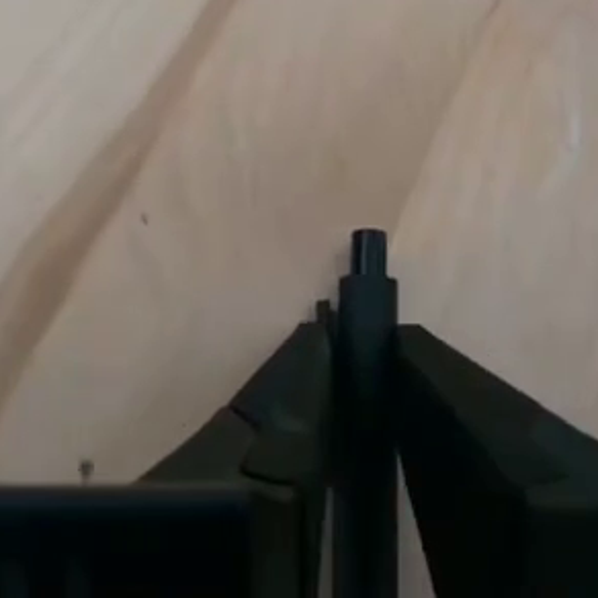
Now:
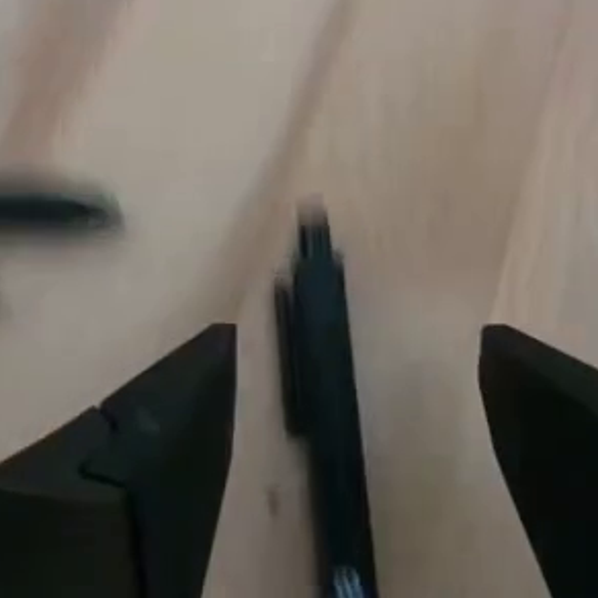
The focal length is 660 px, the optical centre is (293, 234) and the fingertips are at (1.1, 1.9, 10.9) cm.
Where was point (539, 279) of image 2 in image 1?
[428, 258]
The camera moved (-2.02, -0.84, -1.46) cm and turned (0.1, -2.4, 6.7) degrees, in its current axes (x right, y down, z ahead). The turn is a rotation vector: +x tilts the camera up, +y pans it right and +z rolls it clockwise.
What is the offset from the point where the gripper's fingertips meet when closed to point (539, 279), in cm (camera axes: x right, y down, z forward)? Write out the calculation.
Same point in image 1: (428, 258)
Lens distortion: small
Without the rotation = (428, 258) rotated by (-0.1, 2.4, -6.7) degrees = (459, 242)
Shift in x = 459 - 539 = -80 px
Pixels from centre = 459 - 293 = 166 px
Depth = (focal length · move right - pixels from centre · move ahead) / shift = (660 · (-2.02) - 166 · (-1.46)) / (-80) = (-1333.2 - (-242.36)) / (-80) = -1090.84 / (-80) = 13.6 cm
Right of the camera = (x - centre x) · depth / focal length = (539 - 293) · 13.6 / 660 = 5.1 cm
Down from the camera = (y - centre y) · depth / focal length = (279 - 234) · 13.6 / 660 = 0.9 cm
Offset = (right, down, depth) - fingertips = (5.1, 0.9, 13.6) - (1.1, 1.9, 10.9) = (4.0, -1.0, 2.7) cm
Is that point where the fingertips would close? no
